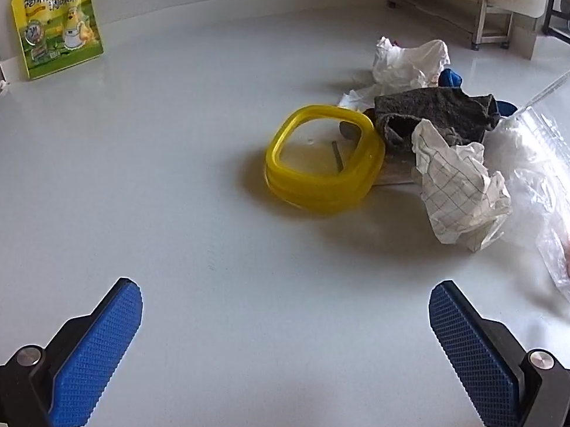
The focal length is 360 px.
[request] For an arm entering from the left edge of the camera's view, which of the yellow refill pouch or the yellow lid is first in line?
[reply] the yellow refill pouch
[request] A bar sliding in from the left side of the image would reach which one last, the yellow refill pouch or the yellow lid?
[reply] the yellow lid
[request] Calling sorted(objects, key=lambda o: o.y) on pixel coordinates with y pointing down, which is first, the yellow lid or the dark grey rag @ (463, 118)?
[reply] the dark grey rag
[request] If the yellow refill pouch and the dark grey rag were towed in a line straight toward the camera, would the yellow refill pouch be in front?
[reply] no
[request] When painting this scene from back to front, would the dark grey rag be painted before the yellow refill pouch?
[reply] no
